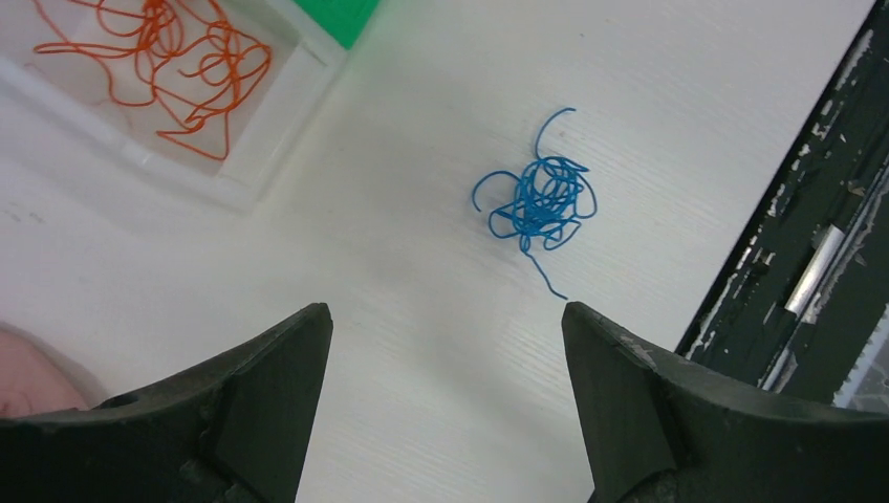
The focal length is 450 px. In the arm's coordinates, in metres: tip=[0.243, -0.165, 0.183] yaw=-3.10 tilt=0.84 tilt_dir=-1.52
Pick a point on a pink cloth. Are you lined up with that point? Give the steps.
Pink cloth: at (38, 392)
Where the gripper would land if lowered straight down: (450, 268)
Gap right in the image ≈ -0.274 m
Gap up in the image ≈ -0.079 m
Image right, in the arm's axes = (cos(yaw), sin(yaw)) = (cos(-3.10), sin(-3.10)) = (-0.999, -0.042)
Image up, in the arm's axes = (-sin(yaw), cos(yaw)) = (0.042, -0.999)
Move = gap right × image right + gap up × image up = -0.274 × (-0.999, -0.042) + (-0.079) × (0.042, -0.999) = (0.270, 0.090) m
Goal = tip + move = (0.243, -0.165) + (0.270, 0.090) = (0.513, -0.075) m
Distance to move = √(0.270² + 0.090²) = 0.285 m
Lined up (within 0.02 m)? 0.285 ≥ 0.02, so no
